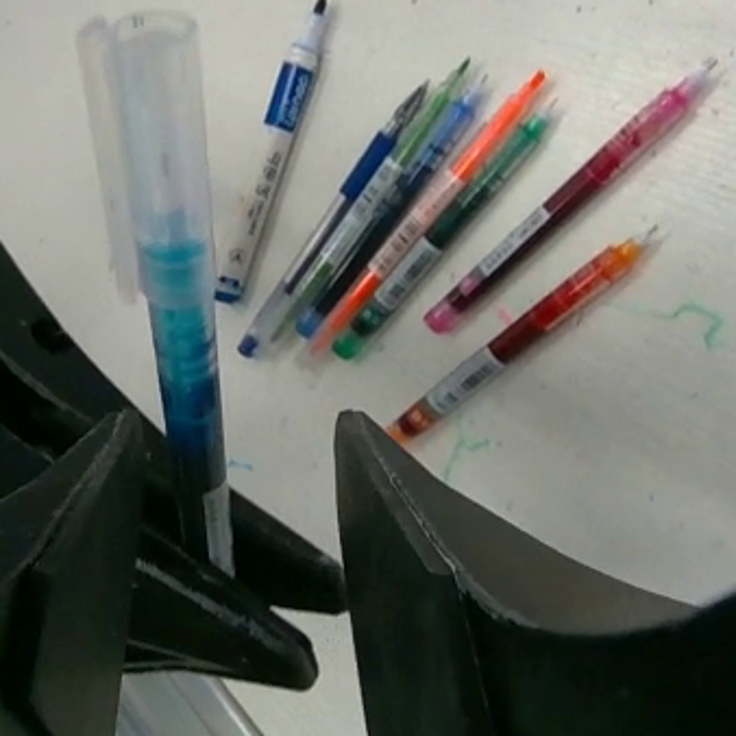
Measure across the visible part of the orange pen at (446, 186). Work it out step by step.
Actual size ≈ 13.4 cm
Opposite edges: (312, 344), (543, 75)
Size in the image = √((543 − 312)² + (344 − 75)²) = 355 px
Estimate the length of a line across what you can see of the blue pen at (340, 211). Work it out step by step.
Actual size ≈ 13.5 cm
Opposite edges: (247, 356), (424, 84)
Size in the image = √((424 − 247)² + (356 − 84)²) = 325 px
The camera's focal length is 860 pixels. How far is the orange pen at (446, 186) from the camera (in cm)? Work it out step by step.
Distance = focal length × actual size / size in the image = 860 × 13.4 / 355 = 32.5 cm
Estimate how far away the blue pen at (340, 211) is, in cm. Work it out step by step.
Distance = focal length × actual size / size in the image = 860 × 13.5 / 325 = 35.7 cm
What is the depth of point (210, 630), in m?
0.158
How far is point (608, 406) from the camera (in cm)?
26.7
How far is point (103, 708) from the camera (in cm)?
11.3
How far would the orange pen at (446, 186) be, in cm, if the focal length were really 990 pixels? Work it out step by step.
Distance = focal length × actual size / size in the image = 990 × 13.4 / 355 = 37.4 cm
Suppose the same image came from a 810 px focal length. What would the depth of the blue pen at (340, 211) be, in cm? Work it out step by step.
Distance = focal length × actual size / size in the image = 810 × 13.5 / 325 = 33.6 cm
